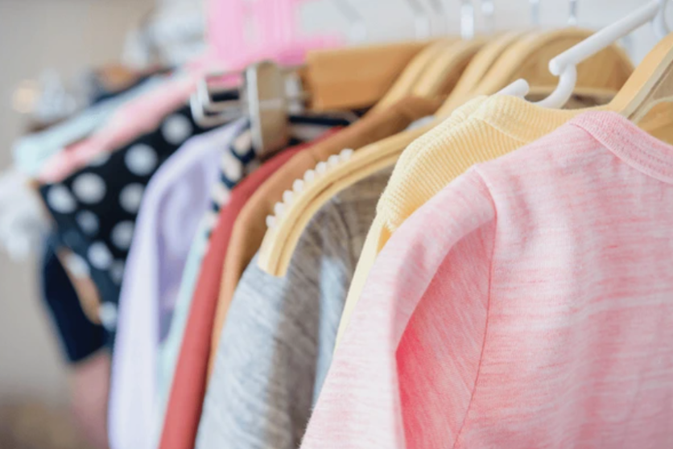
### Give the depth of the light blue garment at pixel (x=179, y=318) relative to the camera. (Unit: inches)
Roughly 26in from the viewpoint.

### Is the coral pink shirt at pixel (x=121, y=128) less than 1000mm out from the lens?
Yes

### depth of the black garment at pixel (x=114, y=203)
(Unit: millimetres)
Maybe 758mm.

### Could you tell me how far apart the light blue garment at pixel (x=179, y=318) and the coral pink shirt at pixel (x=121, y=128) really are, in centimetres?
I'd say 21cm.

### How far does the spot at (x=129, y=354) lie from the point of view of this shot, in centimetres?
73cm.

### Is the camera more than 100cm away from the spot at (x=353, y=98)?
No

